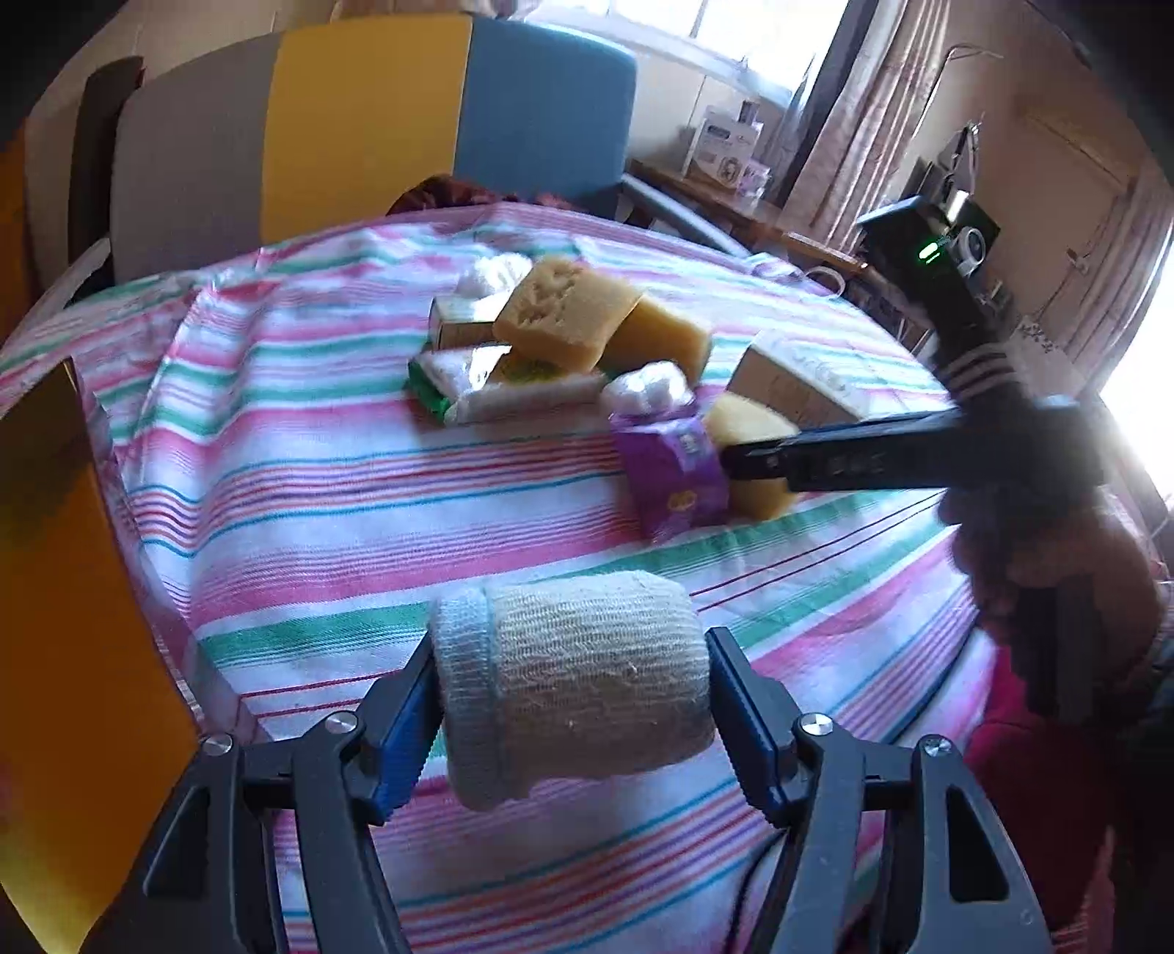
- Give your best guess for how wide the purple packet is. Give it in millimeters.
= 45
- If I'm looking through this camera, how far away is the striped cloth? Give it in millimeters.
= 165
